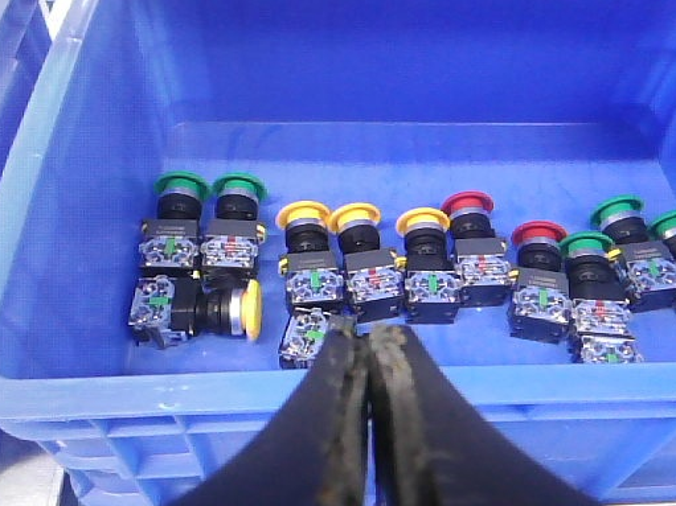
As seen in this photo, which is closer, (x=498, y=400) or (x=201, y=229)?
(x=498, y=400)

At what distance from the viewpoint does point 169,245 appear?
1.392 ft

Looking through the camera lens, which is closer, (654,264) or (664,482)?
(664,482)

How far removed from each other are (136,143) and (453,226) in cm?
22.1

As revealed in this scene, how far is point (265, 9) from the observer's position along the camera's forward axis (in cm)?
45.0

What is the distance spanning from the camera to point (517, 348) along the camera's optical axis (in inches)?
16.66

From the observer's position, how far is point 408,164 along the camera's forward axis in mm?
516

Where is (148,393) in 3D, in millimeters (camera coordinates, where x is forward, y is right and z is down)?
(230, -65, 48)

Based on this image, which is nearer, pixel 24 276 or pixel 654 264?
pixel 24 276

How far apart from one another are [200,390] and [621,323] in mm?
280

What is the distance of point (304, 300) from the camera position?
16.01 inches

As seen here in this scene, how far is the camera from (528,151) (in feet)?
1.730

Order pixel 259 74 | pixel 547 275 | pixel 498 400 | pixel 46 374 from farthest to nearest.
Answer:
pixel 259 74 → pixel 547 275 → pixel 46 374 → pixel 498 400

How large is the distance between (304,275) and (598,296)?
188 mm

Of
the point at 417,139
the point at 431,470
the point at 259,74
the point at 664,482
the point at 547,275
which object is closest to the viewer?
the point at 431,470

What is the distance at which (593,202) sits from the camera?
0.496 meters

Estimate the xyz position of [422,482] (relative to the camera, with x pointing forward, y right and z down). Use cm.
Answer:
(7.6, 1.0, 2.7)

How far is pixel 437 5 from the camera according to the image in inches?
17.68

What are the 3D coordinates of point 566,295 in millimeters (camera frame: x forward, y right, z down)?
(413, 147, 27)

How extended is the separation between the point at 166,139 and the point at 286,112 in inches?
3.82

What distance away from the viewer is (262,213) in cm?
48.0

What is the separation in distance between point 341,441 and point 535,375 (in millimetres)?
169

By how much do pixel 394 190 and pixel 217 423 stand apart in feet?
0.951
